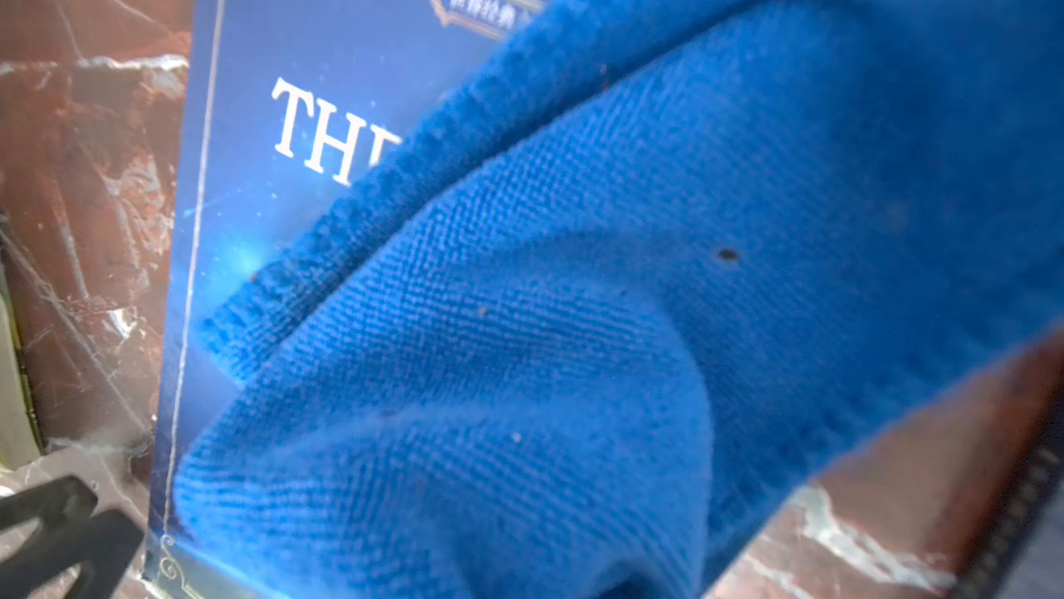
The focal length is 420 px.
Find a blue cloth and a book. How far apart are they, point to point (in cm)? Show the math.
Blue cloth: at (753, 199), depth ≈ 6.9 cm
Book: at (342, 35), depth ≈ 8.5 cm
Offset in the image plane ≈ 8.1 cm
Depth offset = 8.5 − 6.9 = 1.6 cm
Straight-line distance = √(offset in the image plane² + depth offset²) = √(8.1² + 1.6²) = 8.3 cm
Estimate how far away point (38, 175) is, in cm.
13.0
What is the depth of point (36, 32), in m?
0.12
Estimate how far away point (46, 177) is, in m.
0.13
